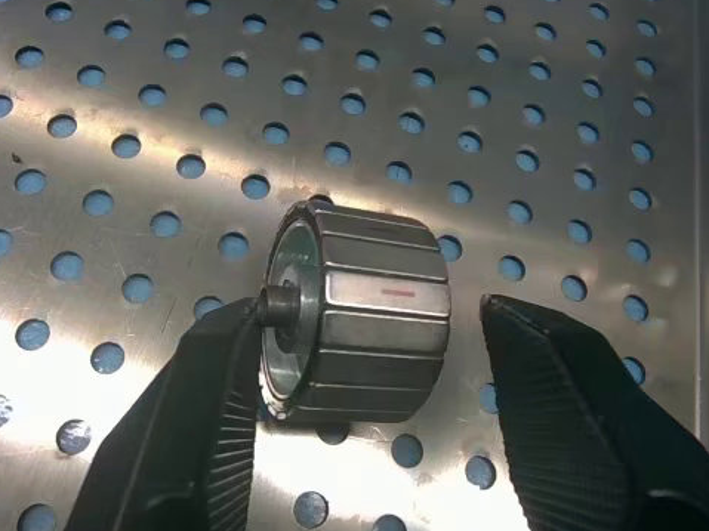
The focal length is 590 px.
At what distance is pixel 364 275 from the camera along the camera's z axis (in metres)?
0.110

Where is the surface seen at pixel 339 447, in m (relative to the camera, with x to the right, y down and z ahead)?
(-0.004, 0.042, 0.136)

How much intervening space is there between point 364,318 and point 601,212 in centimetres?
10.3

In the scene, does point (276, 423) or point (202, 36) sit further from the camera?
point (202, 36)

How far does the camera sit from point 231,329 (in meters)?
0.083

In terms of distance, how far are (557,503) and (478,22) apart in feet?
0.530

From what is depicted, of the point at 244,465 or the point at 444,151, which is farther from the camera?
the point at 444,151

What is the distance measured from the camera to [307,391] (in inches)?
4.41

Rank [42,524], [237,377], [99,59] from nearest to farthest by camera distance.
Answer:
[237,377], [42,524], [99,59]

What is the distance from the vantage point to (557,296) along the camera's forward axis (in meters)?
0.165

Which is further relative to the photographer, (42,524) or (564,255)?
(564,255)

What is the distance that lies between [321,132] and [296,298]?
0.067m

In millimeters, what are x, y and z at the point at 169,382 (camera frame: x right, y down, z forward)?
(-23, 15, 72)

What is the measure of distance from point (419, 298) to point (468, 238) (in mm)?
58

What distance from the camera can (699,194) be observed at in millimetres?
190

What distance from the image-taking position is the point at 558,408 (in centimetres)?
7.5

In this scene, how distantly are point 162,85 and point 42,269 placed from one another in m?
0.061

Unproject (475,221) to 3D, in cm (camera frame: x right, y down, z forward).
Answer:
(3.3, -1.3, 16.7)

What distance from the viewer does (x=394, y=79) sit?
0.581 feet

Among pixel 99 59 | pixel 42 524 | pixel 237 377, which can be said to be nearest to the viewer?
pixel 237 377

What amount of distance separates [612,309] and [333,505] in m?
0.093

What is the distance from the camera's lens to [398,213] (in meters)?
0.162

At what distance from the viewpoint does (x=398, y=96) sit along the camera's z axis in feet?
0.575
